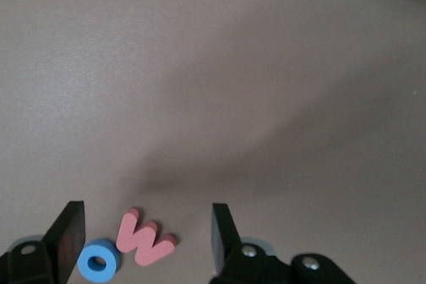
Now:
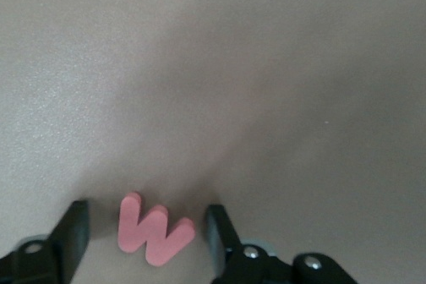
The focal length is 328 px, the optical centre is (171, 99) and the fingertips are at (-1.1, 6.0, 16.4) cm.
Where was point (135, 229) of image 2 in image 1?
[130, 237]
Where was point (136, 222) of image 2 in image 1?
[132, 232]
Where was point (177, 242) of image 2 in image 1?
[160, 251]
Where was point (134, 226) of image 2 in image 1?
[130, 234]
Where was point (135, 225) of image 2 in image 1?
[131, 234]
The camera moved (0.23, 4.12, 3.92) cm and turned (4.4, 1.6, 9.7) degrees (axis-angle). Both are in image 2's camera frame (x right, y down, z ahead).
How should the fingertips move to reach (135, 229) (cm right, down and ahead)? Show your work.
Same point in image 1: (130, 237)
Lens distortion: small
Without the rotation = (130, 237) rotated by (-4.4, -1.6, -9.7) degrees = (146, 274)
Disparity in y = 274 − 229 = 45 px
Pixels from centre = 274 − 99 = 175 px
Depth = (focal length × move down − pixels from centre × move ahead) / disparity = (328 × 4.12 − 175 × 3.92) / 45 = (1351.36 − 686) / 45 = 665.36 / 45 = 14.8 cm
Right of the camera = (x − centre x) × depth / focal length = (135 − 171) × 14.8 / 328 = -1.6 cm
Down from the camera = (y − centre y) × depth / focal length = (229 − 99) × 14.8 / 328 = 5.9 cm
From the fingertips = (right, down, depth) − fingertips = (-1.6, 5.9, 14.8) − (-1.1, 6.0, 16.4) = (-0.5, -0.1, -1.6) cm
Between the fingers? yes
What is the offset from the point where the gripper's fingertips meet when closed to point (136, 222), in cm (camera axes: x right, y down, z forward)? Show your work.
Same point in image 1: (132, 232)
Lens distortion: small
Without the rotation = (132, 232) rotated by (-4.4, -1.6, -9.7) degrees = (147, 268)
Disparity in y = 268 − 222 = 46 px
Pixels from centre = 268 − 99 = 169 px
Depth = (focal length × move down − pixels from centre × move ahead) / disparity = (328 × 4.12 − 169 × 3.92) / 46 = (1351.36 − 662.48) / 46 = 688.88 / 46 = 15.0 cm
Right of the camera = (x − centre x) × depth / focal length = (136 − 171) × 15.0 / 328 = -1.6 cm
Down from the camera = (y − centre y) × depth / focal length = (222 − 99) × 15.0 / 328 = 5.6 cm
From the fingertips = (right, down, depth) − fingertips = (-1.6, 5.6, 15.0) − (-1.1, 6.0, 16.4) = (-0.5, -0.4, -1.4) cm
Between the fingers? yes
